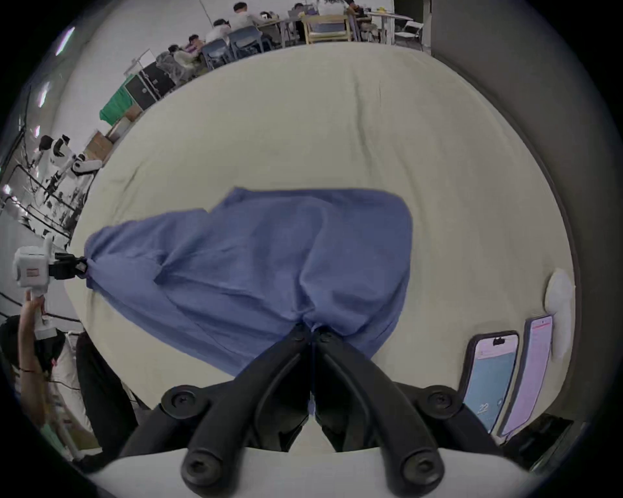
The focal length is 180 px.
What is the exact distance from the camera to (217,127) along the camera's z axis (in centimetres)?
30.5

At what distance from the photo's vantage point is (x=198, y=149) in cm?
28.7

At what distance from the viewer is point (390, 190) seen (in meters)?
0.189

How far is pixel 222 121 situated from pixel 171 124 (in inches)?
12.82

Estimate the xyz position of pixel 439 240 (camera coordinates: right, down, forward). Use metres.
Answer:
(0.134, -0.009, 0.163)

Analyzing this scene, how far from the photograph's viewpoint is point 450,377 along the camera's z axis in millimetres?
122

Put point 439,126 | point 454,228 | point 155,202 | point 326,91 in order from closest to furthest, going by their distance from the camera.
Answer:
point 454,228 < point 439,126 < point 155,202 < point 326,91

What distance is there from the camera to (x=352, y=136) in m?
0.227

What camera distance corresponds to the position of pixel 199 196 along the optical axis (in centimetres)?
23.5

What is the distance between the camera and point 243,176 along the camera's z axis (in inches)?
9.06

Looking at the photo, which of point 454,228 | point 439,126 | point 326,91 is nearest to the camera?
point 454,228

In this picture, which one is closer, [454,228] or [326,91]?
[454,228]

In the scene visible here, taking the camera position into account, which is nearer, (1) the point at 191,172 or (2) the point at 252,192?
(2) the point at 252,192

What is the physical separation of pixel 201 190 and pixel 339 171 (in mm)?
201

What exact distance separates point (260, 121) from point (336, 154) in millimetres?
178

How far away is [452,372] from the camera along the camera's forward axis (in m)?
0.123

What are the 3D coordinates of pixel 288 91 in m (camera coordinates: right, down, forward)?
(-0.051, -0.353, 0.314)

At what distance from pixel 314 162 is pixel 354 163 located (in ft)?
0.165

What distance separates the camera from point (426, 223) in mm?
171

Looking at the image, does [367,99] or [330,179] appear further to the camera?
[367,99]

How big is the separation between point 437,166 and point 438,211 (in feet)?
0.246

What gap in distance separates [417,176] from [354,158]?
0.269 feet

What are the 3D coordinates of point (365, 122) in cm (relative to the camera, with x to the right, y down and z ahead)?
(8.4, -19.7, 23.6)
